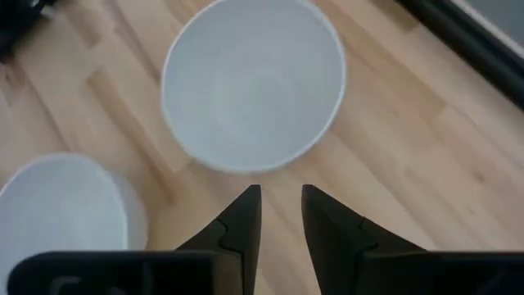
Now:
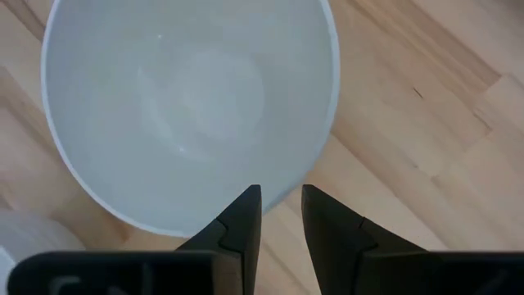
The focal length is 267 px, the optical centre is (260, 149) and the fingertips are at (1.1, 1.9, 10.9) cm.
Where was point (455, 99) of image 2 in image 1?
[419, 117]
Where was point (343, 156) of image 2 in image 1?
[342, 150]
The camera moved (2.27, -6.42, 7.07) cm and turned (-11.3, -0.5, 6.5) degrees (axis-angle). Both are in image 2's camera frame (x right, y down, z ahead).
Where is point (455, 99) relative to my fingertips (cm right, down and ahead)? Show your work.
Match in image 1: (419, 117)
Lens distortion: small
With the camera's turn undone = (419, 117) rotated by (11.3, 0.5, -6.5) degrees = (423, 42)
Parallax in y = 42 - 99 = -57 px
Pixels from centre = 42 - 149 = -107 px
Depth = (focal length * move down - pixels from centre * move ahead) / parallax = (267 * (-6.42) - (-107) * 7.07) / (-57) = (-1714.14 - (-756.49)) / (-57) = -957.65 / (-57) = 16.8 cm
Right of the camera ~ 12.5 cm
Down from the camera ~ -3.2 cm
From the fingertips = (right, down, depth) - fingertips = (12.5, -3.2, 16.8) - (1.1, 1.9, 10.9) = (11.4, -5.1, 5.9) cm
If I closed now, would that point be between the fingertips? no
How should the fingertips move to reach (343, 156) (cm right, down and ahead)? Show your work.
Match in image 1: (342, 150)
Lens distortion: small
With the camera's turn undone = (342, 150) rotated by (11.3, 0.5, -6.5) degrees = (343, 87)
Parallax in y = 87 - 156 = -69 px
Pixels from centre = 87 - 149 = -62 px
Depth = (focal length * move down - pixels from centre * move ahead) / parallax = (267 * (-6.42) - (-62) * 7.07) / (-69) = (-1714.14 - (-438.34)) / (-69) = -1275.8 / (-69) = 18.5 cm
Right of the camera = (x - centre x) * depth / focal length = (343 - 260) * 18.5 / 267 = 5.8 cm
Down from the camera = (y - centre y) * depth / focal length = (156 - 149) * 18.5 / 267 = 0.5 cm
From the fingertips = (right, down, depth) - fingertips = (5.8, 0.5, 18.5) - (1.1, 1.9, 10.9) = (4.7, -1.4, 7.6) cm
If I closed now, would that point be between the fingertips? no
